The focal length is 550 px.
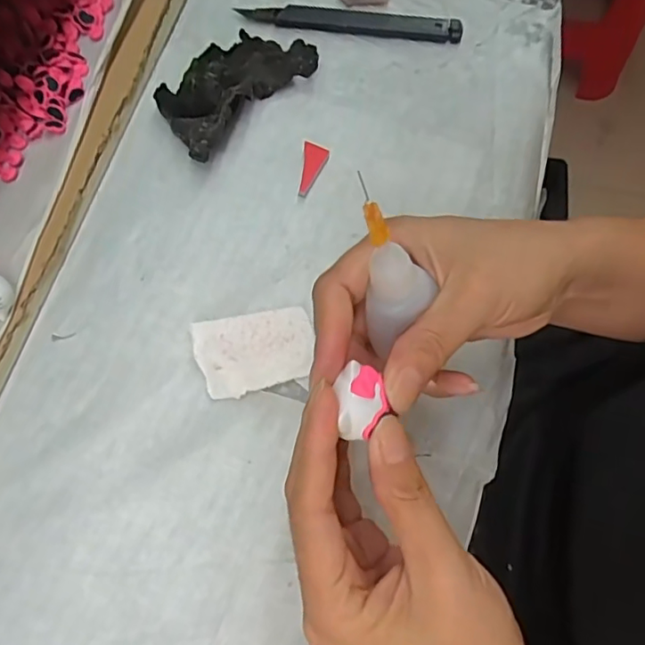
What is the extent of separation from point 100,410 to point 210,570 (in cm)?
10.0

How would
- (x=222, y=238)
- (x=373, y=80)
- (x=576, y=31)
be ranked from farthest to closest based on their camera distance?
(x=576, y=31), (x=373, y=80), (x=222, y=238)

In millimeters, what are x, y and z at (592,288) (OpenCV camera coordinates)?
(116, -15, 238)

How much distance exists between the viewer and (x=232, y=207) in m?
0.330

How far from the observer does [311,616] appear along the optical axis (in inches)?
6.83

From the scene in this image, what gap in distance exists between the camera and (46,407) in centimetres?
29.3

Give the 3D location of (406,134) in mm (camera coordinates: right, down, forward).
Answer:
(52, -115, 339)

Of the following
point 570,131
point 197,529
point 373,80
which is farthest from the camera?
point 570,131

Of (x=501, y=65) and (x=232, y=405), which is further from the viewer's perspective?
(x=501, y=65)

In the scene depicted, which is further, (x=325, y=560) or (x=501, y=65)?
(x=501, y=65)

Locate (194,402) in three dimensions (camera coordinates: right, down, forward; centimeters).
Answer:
(-6.7, 4.2, 29.1)

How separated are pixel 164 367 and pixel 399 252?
0.532 feet

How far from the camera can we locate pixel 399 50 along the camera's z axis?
1.194 feet

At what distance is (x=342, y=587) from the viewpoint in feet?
0.566

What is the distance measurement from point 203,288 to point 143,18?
18.1cm

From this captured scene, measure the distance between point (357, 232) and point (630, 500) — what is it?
190 mm

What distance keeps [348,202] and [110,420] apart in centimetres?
17.9

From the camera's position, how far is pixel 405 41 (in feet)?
1.198

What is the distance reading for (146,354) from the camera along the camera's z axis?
30.1cm

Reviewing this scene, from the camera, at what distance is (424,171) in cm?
33.1

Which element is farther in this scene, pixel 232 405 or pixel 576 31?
pixel 576 31

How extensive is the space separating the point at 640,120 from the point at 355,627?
5.680 feet

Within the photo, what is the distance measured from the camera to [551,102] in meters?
0.351
